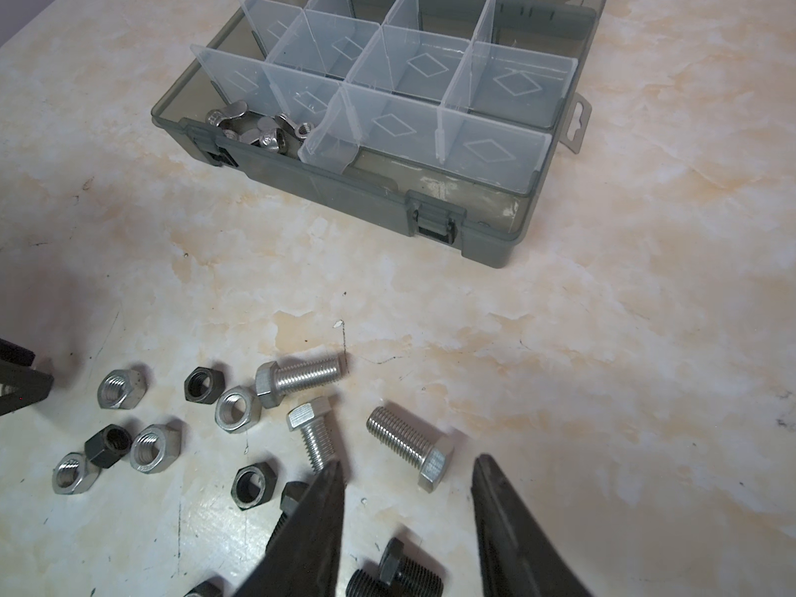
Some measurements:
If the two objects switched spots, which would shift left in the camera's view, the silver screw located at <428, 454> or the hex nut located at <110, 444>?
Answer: the silver screw
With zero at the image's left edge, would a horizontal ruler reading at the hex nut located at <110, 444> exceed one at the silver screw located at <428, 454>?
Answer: no
